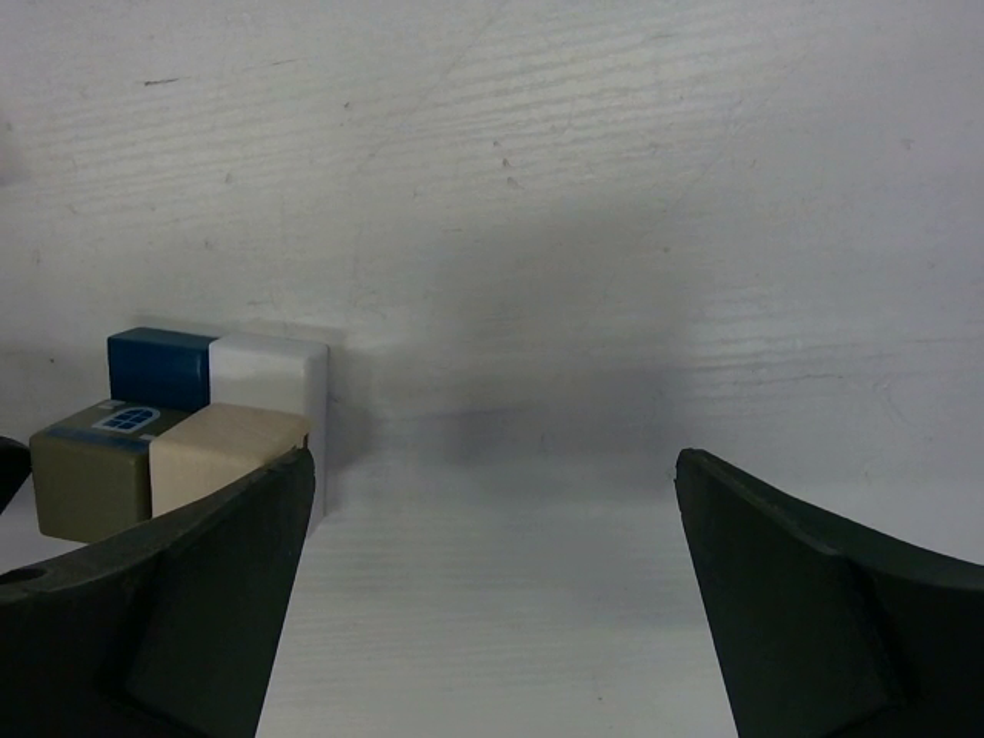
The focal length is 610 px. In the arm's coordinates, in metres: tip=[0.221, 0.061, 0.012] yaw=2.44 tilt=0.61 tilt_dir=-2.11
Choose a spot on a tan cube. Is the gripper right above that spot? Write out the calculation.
Tan cube: at (223, 442)
Spot straight below the gripper: (511, 414)
Offset right in the image: about -0.068 m
Offset up in the image: about 0.001 m
Image right, in the arm's axes = (cos(yaw), sin(yaw)) = (cos(2.44), sin(2.44)) = (-0.764, 0.645)
Image up, in the arm's axes = (-sin(yaw), cos(yaw)) = (-0.645, -0.764)
Move = offset right * image right + offset up * image up = -0.068 * (-0.764, 0.645) + 0.001 * (-0.645, -0.764) = (0.051, -0.045) m
Target = tip + move = (0.221, 0.061) + (0.051, -0.045) = (0.272, 0.016) m
Distance to move = sqrt(0.051^2 + (-0.045)^2) = 0.068 m
Lined up (within 0.02 m)? 0.068 >= 0.02, so no
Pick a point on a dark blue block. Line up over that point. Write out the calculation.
Dark blue block: at (159, 368)
Spot straight below the gripper: (511, 414)
Offset right in the image: about -0.097 m
Offset up in the image: about 0.015 m
Image right, in the arm's axes = (cos(yaw), sin(yaw)) = (cos(2.44), sin(2.44)) = (-0.764, 0.645)
Image up, in the arm's axes = (-sin(yaw), cos(yaw)) = (-0.645, -0.764)
Move = offset right * image right + offset up * image up = -0.097 * (-0.764, 0.645) + 0.015 * (-0.645, -0.764) = (0.064, -0.074) m
Target = tip + move = (0.221, 0.061) + (0.064, -0.074) = (0.285, -0.013) m
Distance to move = sqrt(0.064^2 + (-0.074)^2) = 0.098 m
Lined up before the move (within 0.02 m)? 0.098 >= 0.02, so no
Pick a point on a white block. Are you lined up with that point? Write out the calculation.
White block: at (268, 372)
Spot straight below the gripper: (511, 414)
Offset right in the image: about -0.066 m
Offset up in the image: about 0.014 m
Image right, in the arm's axes = (cos(yaw), sin(yaw)) = (cos(2.44), sin(2.44)) = (-0.764, 0.645)
Image up, in the arm's axes = (-sin(yaw), cos(yaw)) = (-0.645, -0.764)
Move = offset right * image right + offset up * image up = -0.066 * (-0.764, 0.645) + 0.014 * (-0.645, -0.764) = (0.041, -0.053) m
Target = tip + move = (0.221, 0.061) + (0.041, -0.053) = (0.262, 0.008) m
Distance to move = sqrt(0.041^2 + (-0.053)^2) = 0.067 m
Lined up (within 0.02 m)? 0.067 >= 0.02, so no
